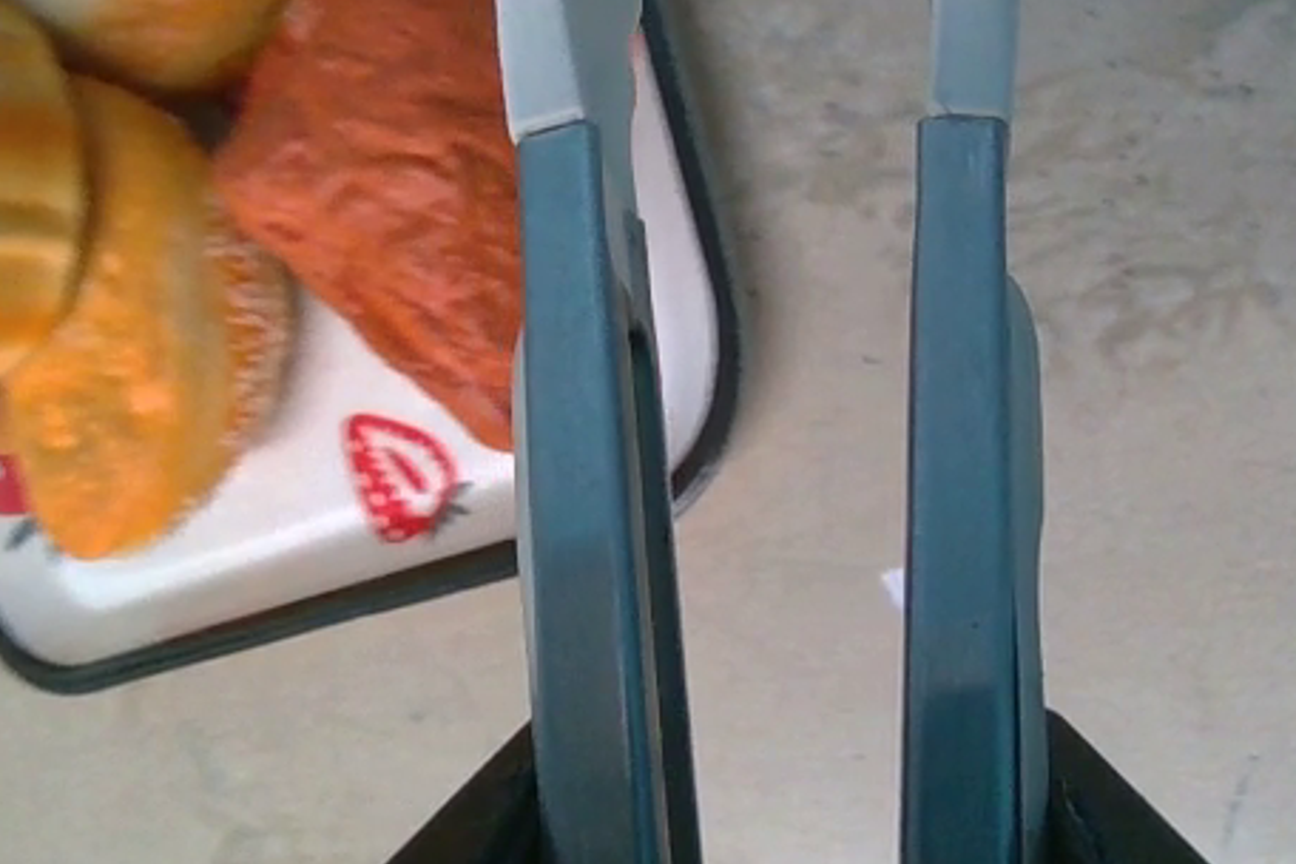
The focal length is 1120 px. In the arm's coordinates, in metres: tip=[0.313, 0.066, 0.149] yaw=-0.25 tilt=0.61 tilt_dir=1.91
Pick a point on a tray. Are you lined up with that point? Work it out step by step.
Tray: pixel (407, 513)
Going straight down, the gripper lands at: (793, 770)
Error right in the picture: about -0.160 m
Error up in the picture: about 0.005 m
Picture right, in the arm's axes = (cos(yaw), sin(yaw)) = (cos(-0.25), sin(-0.25)) = (0.969, -0.247)
Picture up, in the arm's axes = (-sin(yaw), cos(yaw)) = (0.247, 0.969)
Move = error right * picture right + error up * picture up = -0.160 * (0.969, -0.247) + 0.005 * (0.247, 0.969) = (-0.154, 0.044) m
New position = tip + move = (0.313, 0.066) + (-0.154, 0.044) = (0.159, 0.110) m
Distance to move = sqrt((-0.154)^2 + 0.044^2) = 0.160 m
Lined up (within 0.02 m)? 0.160 >= 0.02, so no
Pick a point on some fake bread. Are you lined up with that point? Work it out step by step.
Fake bread: pixel (294, 58)
Going straight down, the gripper lands at: (793, 770)
Error right in the picture: about -0.157 m
Error up in the picture: about 0.110 m
Picture right, in the arm's axes = (cos(yaw), sin(yaw)) = (cos(-0.25), sin(-0.25)) = (0.969, -0.247)
Picture up, in the arm's axes = (-sin(yaw), cos(yaw)) = (0.247, 0.969)
Move = error right * picture right + error up * picture up = -0.157 * (0.969, -0.247) + 0.110 * (0.247, 0.969) = (-0.125, 0.145) m
New position = tip + move = (0.313, 0.066) + (-0.125, 0.145) = (0.188, 0.211) m
Distance to move = sqrt((-0.125)^2 + 0.145^2) = 0.191 m
Lined up (within 0.02 m)? 0.191 >= 0.02, so no
